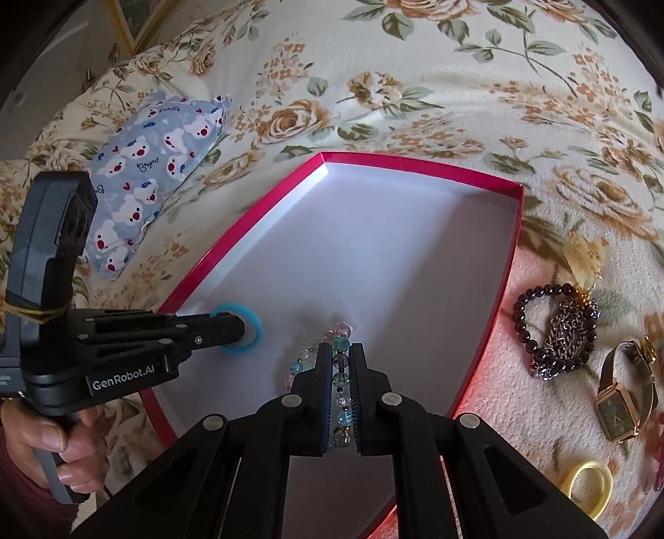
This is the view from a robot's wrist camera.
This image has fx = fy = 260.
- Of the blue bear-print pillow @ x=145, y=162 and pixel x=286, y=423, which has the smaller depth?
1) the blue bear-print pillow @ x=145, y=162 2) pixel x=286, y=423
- 2) pixel x=286, y=423
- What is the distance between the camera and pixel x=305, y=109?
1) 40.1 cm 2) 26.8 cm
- 1) 40.1 cm
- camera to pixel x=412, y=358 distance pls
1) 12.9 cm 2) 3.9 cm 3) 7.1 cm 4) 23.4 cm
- 1) 12.9 cm
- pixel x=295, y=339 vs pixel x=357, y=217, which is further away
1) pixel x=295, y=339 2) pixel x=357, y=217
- 2) pixel x=357, y=217
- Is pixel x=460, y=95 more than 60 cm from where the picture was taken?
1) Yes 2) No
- 2) No
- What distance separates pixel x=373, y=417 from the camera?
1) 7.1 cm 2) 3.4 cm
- 1) 7.1 cm
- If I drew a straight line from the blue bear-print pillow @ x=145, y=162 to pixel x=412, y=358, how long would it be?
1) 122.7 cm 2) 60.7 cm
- 2) 60.7 cm
